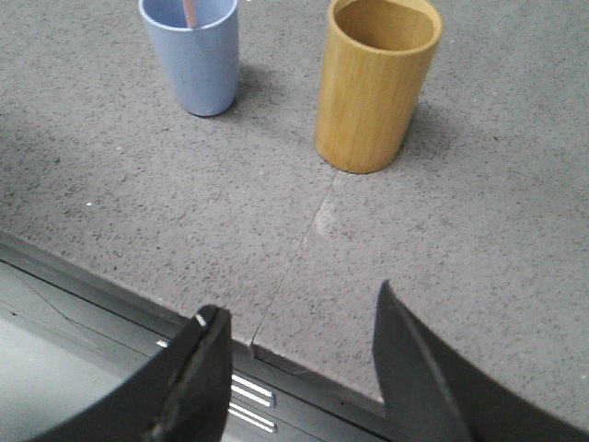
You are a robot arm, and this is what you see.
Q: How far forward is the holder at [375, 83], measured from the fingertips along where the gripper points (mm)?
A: 234mm.
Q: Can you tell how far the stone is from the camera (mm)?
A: 369mm.
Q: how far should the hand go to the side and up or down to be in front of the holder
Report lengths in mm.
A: 55mm to the right, then 42mm up.
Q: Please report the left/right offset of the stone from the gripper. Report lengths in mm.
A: 5mm to the right.
